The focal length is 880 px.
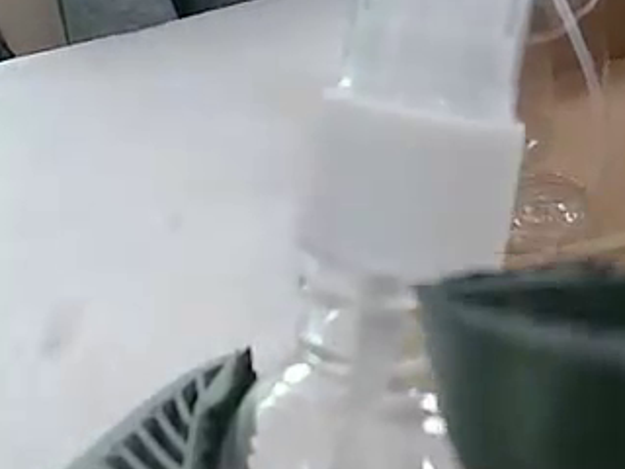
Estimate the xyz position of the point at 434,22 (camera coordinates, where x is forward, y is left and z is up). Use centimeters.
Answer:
(8.8, -1.2, 2.1)

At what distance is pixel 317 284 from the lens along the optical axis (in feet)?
0.317

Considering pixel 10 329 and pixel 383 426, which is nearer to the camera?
pixel 383 426

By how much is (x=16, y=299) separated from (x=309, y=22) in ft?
0.629

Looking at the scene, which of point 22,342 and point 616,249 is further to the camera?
point 22,342

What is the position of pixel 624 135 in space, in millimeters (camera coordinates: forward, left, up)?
(306, -110, 35)

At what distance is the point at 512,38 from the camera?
3.55 inches

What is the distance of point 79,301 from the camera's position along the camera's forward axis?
12.43 inches

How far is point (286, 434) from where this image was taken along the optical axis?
10.2cm

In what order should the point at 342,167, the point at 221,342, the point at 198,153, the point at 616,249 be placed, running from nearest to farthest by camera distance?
1. the point at 342,167
2. the point at 616,249
3. the point at 221,342
4. the point at 198,153

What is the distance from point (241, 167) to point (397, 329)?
26.2cm

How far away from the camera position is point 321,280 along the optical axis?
0.315ft

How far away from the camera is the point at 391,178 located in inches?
3.55

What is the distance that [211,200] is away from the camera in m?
0.339

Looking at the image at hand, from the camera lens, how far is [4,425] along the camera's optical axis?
282mm

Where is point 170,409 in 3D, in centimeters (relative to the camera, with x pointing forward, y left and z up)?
(11.1, 1.7, -2.2)

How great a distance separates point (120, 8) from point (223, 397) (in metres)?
0.426

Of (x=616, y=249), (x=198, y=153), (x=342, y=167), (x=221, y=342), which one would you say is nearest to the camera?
(x=342, y=167)

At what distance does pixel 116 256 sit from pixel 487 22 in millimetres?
258

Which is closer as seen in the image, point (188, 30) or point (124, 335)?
point (124, 335)

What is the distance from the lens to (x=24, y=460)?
0.269 m

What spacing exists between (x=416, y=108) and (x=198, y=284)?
0.742 ft
